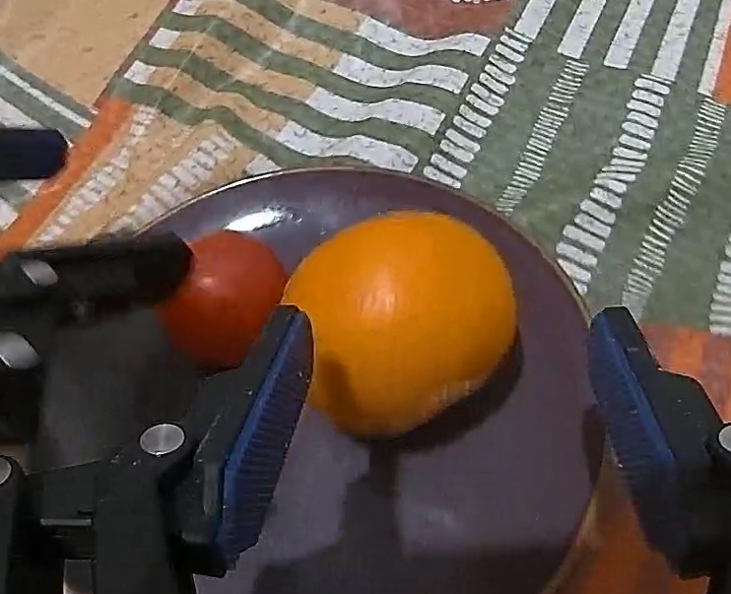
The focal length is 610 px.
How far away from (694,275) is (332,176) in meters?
0.143

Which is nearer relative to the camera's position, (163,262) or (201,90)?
(163,262)

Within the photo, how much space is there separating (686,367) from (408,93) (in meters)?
0.167

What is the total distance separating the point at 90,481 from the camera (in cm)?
7.9

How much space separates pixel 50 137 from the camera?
0.598ft

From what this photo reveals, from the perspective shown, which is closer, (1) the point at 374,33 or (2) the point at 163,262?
(2) the point at 163,262

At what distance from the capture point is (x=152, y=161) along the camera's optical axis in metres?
0.277

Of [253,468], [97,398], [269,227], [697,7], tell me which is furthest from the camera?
[697,7]

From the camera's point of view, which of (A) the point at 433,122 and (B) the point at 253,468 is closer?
(B) the point at 253,468

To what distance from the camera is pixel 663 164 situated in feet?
0.729

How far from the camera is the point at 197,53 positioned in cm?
29.0

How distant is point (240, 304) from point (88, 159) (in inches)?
6.33

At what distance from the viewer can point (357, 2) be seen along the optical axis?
0.293 metres

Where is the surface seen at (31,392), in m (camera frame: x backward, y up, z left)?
(-0.093, -0.019, 0.057)

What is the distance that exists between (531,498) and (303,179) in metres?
0.137

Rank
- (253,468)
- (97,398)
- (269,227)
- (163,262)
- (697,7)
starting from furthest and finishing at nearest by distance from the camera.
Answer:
(697,7) → (269,227) → (97,398) → (163,262) → (253,468)

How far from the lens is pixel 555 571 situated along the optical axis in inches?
5.58

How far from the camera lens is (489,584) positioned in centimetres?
14.6

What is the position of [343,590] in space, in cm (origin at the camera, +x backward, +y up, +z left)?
(-15.7, -8.3, 0.8)

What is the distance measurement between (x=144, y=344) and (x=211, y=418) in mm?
135

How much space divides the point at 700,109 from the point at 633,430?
20.6 cm

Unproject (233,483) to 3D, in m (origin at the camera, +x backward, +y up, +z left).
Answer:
(-0.079, -0.026, 0.018)

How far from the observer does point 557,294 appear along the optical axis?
189 mm
